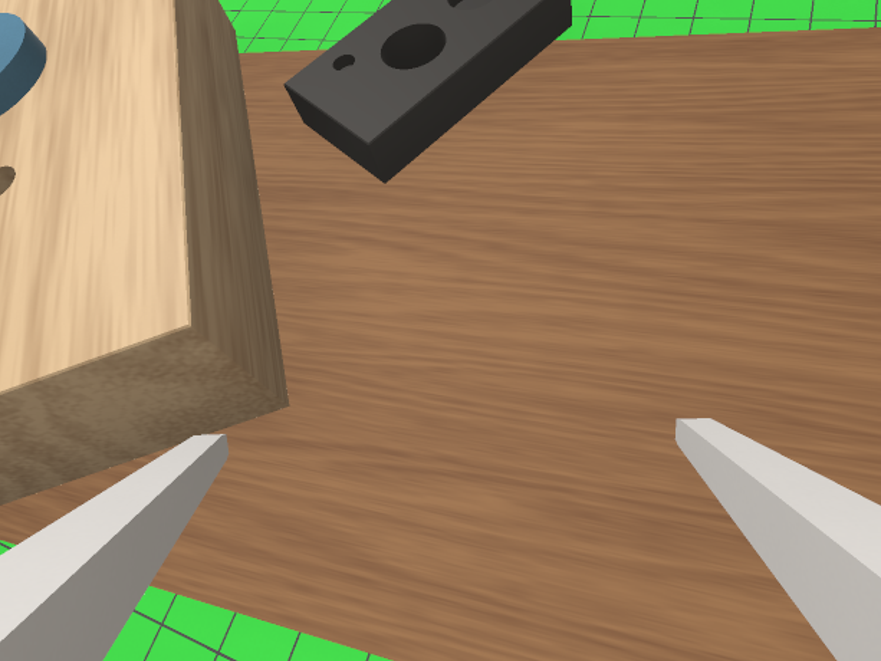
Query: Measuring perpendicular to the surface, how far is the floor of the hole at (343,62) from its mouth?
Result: 0.005 m.
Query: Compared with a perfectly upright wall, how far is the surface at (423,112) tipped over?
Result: 0°.
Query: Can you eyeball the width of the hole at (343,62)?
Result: 0.009 m.
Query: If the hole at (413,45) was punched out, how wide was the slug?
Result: 0.025 m.
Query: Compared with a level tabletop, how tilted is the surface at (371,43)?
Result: 0°.
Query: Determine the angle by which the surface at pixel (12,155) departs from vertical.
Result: 90°.
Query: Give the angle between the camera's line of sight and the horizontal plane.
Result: 60°.
